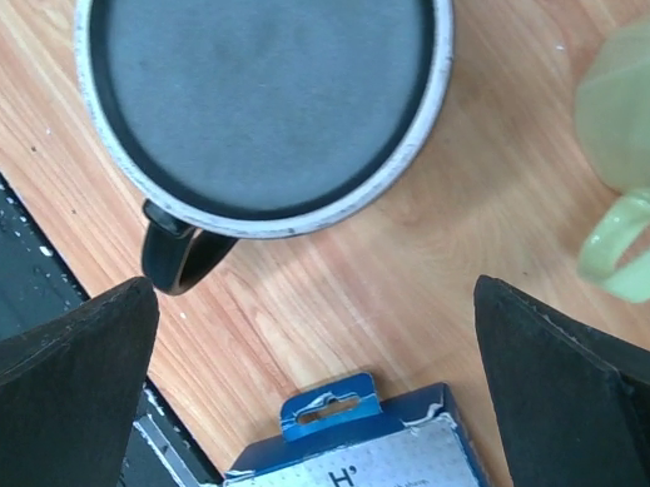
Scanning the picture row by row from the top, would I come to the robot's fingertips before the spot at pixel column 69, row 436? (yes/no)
Yes.
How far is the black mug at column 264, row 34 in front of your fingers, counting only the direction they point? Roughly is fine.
The black mug is 4 centimeters ahead.
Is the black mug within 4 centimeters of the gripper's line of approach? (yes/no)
no
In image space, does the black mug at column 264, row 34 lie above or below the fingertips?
In the image, the black mug at column 264, row 34 is above the fingertips.
